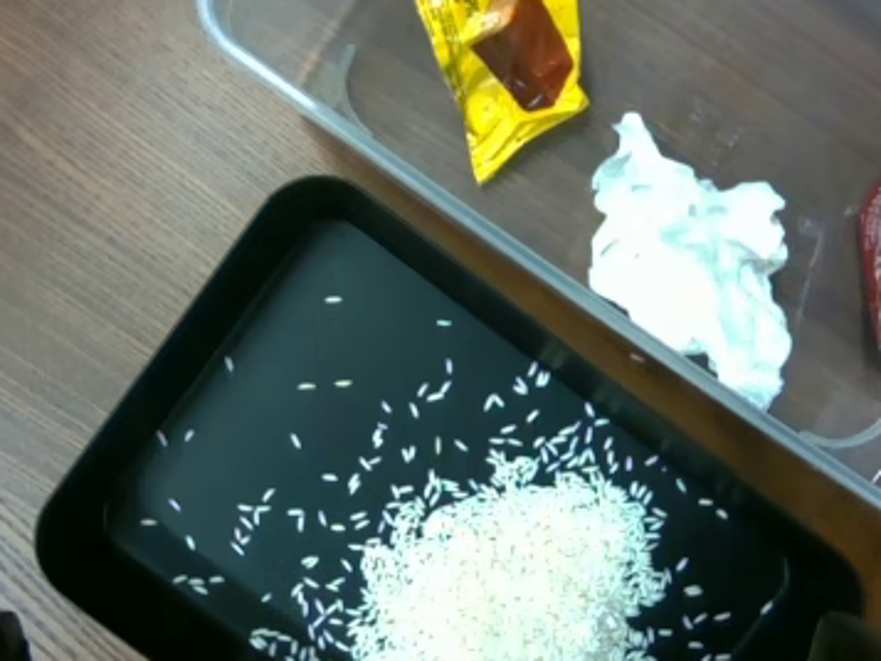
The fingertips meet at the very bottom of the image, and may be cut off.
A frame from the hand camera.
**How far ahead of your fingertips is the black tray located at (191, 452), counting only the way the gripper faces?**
0.214 meters

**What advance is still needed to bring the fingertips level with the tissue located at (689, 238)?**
0.217 meters

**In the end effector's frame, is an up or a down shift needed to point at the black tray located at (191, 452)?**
down

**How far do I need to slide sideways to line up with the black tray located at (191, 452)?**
left: 0.098 meters

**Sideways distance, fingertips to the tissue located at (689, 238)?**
right: 0.097 meters

